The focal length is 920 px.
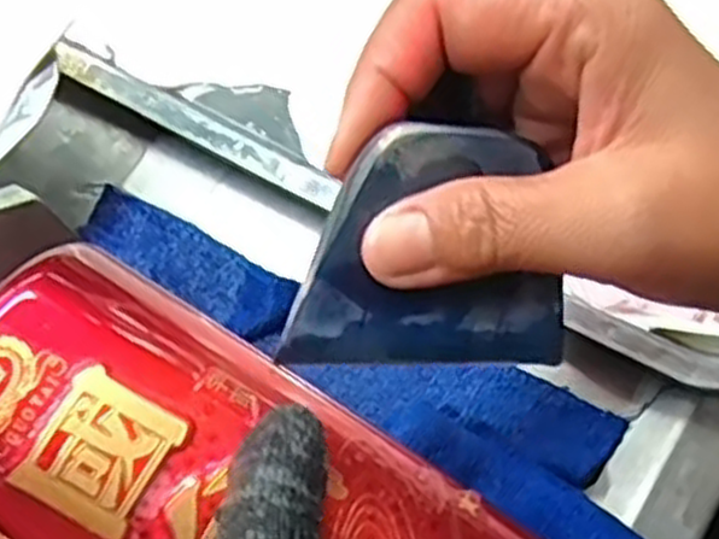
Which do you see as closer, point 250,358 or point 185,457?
point 185,457

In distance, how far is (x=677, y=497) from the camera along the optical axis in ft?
1.019

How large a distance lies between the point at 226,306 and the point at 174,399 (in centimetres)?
14.4

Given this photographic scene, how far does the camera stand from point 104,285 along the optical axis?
0.248 m

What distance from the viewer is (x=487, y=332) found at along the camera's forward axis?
23.2cm

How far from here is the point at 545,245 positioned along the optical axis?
19.4 cm

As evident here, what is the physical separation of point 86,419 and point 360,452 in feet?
0.216

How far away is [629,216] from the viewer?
18.8cm

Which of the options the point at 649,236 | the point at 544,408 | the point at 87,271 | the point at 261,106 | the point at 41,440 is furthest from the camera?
the point at 261,106

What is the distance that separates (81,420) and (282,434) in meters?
0.045

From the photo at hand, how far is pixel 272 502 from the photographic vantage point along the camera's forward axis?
0.637ft

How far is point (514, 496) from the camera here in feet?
0.913

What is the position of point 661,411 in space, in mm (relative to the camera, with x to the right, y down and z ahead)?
(110, 52, 324)

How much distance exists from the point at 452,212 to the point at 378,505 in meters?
0.074

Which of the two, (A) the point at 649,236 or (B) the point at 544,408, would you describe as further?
(B) the point at 544,408

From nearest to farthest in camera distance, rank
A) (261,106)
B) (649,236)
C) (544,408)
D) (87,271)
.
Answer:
(649,236) → (87,271) → (544,408) → (261,106)

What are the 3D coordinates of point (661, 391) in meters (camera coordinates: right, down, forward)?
(0.110, 0.044, 0.325)

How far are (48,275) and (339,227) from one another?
0.278ft

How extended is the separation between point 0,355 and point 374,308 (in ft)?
0.280

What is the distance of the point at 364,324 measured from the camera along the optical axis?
22.0 cm

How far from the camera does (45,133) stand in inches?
16.00

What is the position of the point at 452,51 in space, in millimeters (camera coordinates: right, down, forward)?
(21, -49, 207)
